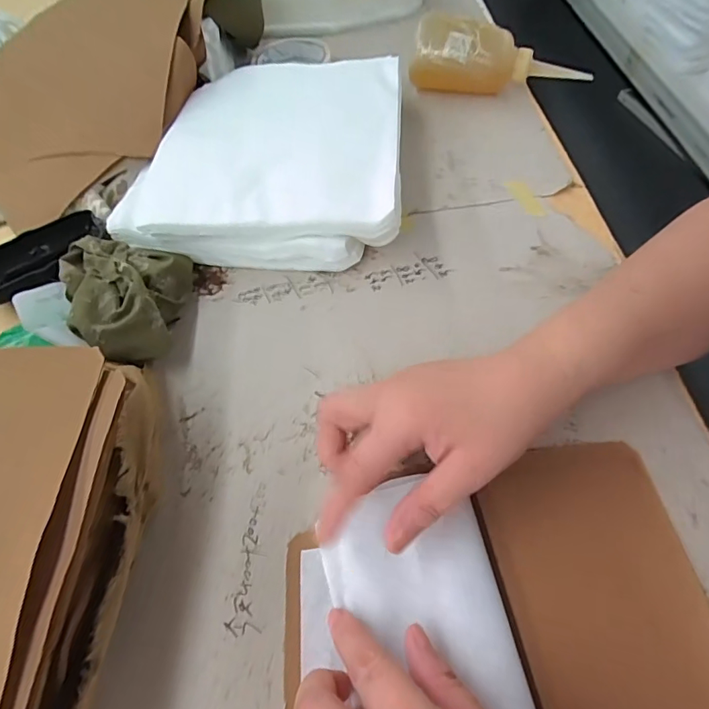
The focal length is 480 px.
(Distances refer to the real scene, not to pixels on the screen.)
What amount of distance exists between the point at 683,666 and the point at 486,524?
0.362 feet

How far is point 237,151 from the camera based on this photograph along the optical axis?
417 mm

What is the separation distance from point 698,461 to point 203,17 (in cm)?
58.3

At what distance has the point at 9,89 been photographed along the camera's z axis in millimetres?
528

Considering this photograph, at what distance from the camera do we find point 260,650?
256 mm

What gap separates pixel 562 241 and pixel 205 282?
0.296 metres

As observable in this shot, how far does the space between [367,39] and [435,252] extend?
0.386 m

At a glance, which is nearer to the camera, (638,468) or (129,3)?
(638,468)

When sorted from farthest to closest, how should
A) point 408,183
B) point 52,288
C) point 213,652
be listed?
point 408,183 > point 52,288 > point 213,652

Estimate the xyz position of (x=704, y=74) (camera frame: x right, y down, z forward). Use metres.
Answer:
(1.080, -0.862, 1.473)

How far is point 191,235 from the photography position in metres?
0.381

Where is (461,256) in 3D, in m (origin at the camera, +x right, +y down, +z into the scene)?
(0.087, -0.080, 0.390)

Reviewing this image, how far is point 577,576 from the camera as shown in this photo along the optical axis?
0.852 ft

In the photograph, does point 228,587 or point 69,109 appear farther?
point 69,109

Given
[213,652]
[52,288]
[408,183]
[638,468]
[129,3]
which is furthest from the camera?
[129,3]

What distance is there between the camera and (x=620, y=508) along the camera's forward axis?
0.274 meters

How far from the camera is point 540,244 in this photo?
1.270ft

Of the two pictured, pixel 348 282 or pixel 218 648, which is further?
pixel 348 282

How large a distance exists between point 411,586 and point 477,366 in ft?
0.407

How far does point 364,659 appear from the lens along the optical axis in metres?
0.218

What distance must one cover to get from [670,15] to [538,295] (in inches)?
70.26

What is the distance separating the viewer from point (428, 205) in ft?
1.406

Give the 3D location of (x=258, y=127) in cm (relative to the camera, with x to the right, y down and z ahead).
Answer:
(-8.7, -20.6, 43.3)
